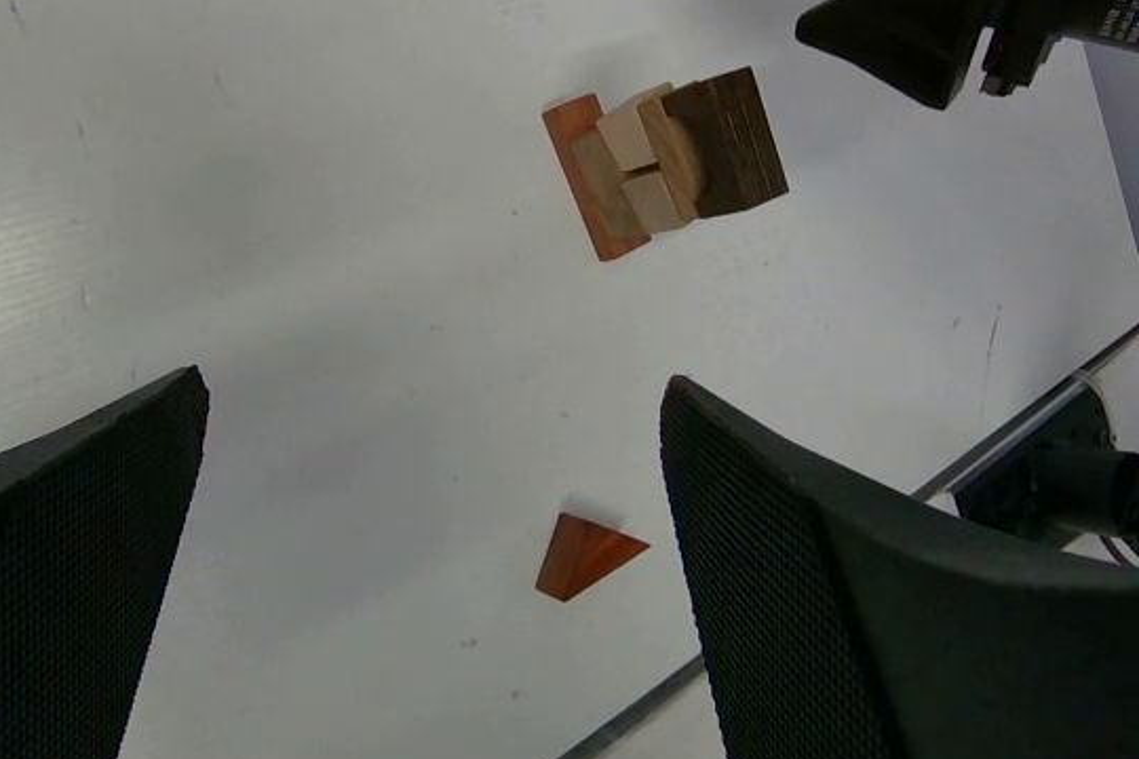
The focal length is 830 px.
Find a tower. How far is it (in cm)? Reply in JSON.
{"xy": [676, 157], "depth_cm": 38.3}
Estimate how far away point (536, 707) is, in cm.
43.1
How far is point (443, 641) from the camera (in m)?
0.410
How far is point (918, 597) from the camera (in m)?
0.063
